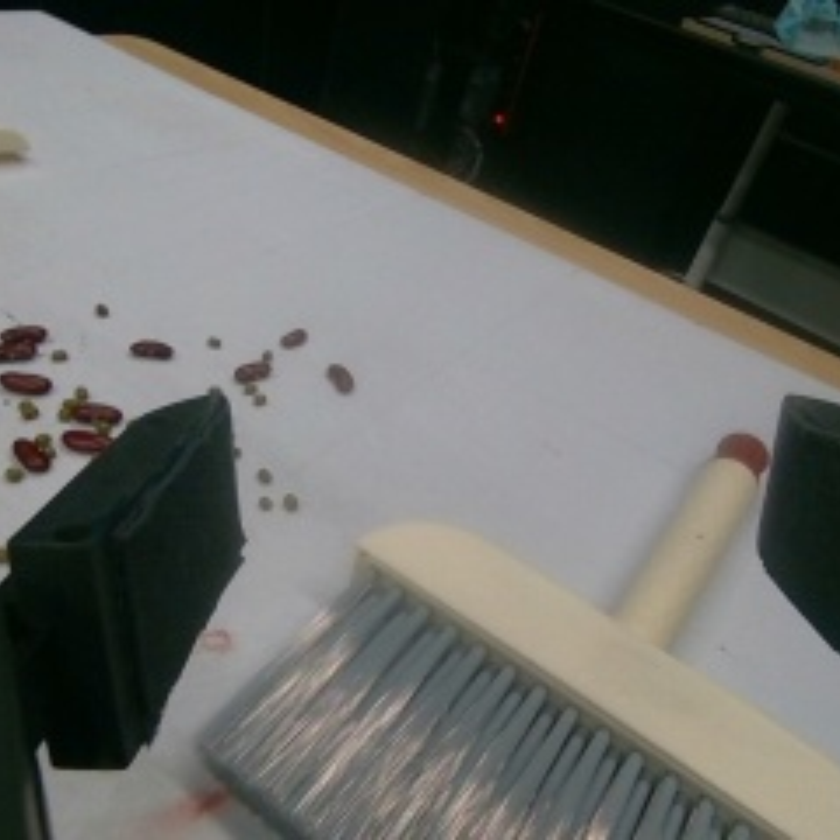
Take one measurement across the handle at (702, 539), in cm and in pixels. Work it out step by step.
Physical span ~ 2.1 cm
Opposite edges: (673, 522), (724, 553)
Apparent span = sqrt((724 - 673)**2 + (553 - 522)**2) = 60 px
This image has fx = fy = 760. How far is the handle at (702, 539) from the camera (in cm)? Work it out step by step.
Depth = focal length * physical span / apparent span = 760 * 2.1 / 60 = 26.6 cm
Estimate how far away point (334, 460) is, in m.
0.282
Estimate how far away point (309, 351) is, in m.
0.335
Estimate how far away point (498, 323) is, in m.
0.396
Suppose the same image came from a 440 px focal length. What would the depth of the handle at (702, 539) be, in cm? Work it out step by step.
Depth = focal length * physical span / apparent span = 440 * 2.1 / 60 = 15.4 cm
